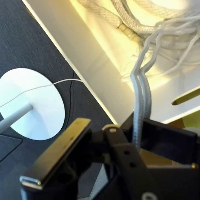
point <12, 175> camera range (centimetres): 187.1
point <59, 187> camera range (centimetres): 8.6
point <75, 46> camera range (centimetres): 39.0
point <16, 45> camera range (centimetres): 135.4
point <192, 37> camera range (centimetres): 40.8
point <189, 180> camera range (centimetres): 8.8
